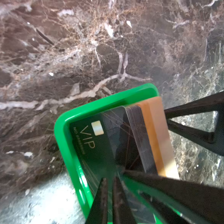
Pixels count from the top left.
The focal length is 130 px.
<question>Figure out whether the black VIP card seen at (88, 146) lies left or right of the hand.</question>
<answer>left</answer>
<question>Give the along-axis distance from the fingertip plane to the black VIP card seen at (88, 146). Report lengths in cm. Number only.</question>
<answer>2.9</answer>
